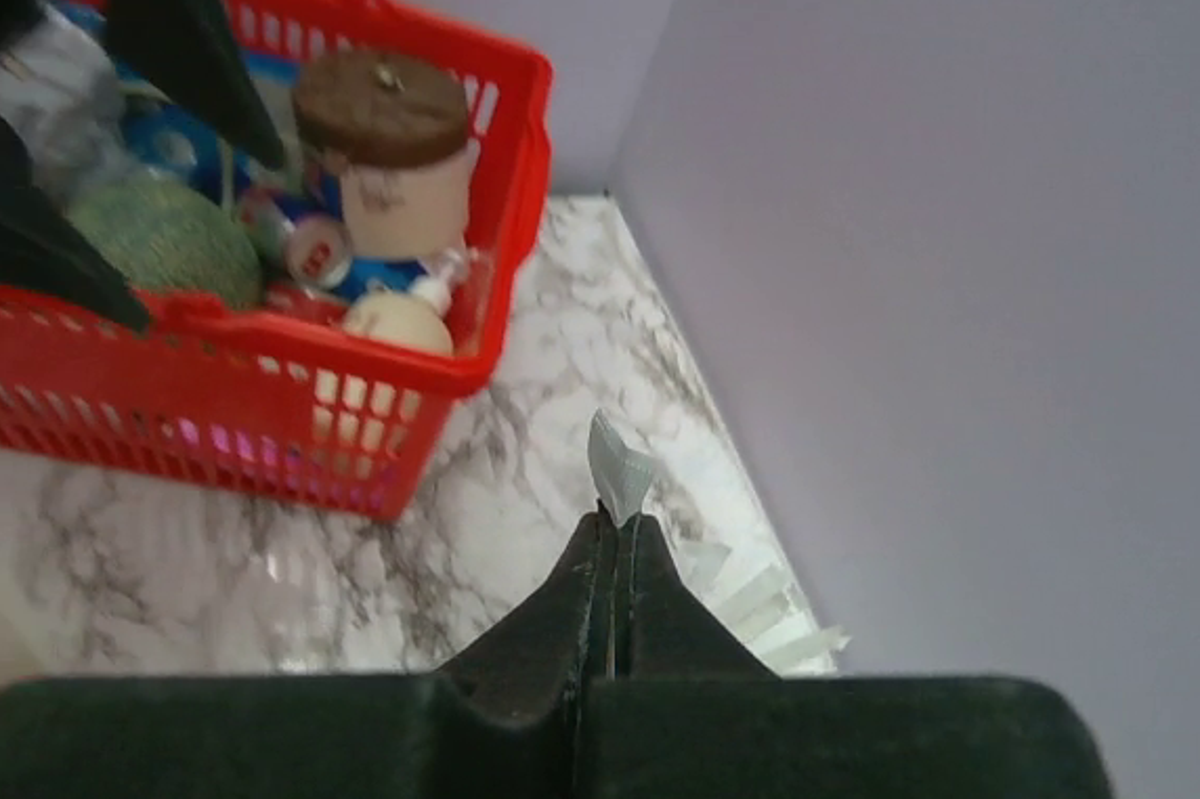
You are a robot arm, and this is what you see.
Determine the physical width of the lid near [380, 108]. Somewhere near 4.3 inches.
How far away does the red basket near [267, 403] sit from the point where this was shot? Roughly 18.7 inches from the viewpoint.
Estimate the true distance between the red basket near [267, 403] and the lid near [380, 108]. Roughly 8.4 inches in a straight line.
